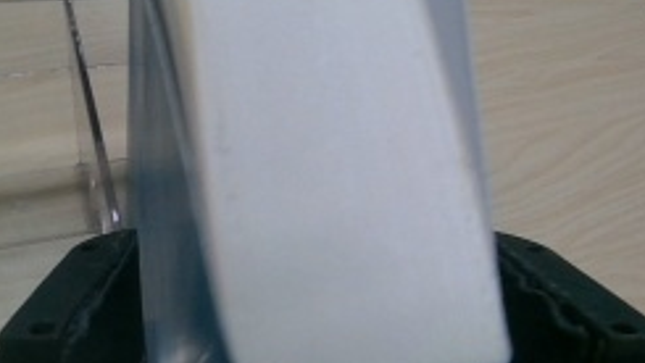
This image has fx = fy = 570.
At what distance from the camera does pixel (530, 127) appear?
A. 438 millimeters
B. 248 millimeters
A
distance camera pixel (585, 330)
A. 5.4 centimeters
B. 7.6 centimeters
B
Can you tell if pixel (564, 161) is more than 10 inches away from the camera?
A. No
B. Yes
B
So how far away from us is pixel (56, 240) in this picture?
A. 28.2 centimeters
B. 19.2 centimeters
A
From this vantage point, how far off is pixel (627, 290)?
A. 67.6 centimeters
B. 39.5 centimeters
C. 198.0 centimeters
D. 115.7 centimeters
B
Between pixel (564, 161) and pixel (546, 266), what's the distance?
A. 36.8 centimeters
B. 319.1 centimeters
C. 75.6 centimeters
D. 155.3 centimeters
A
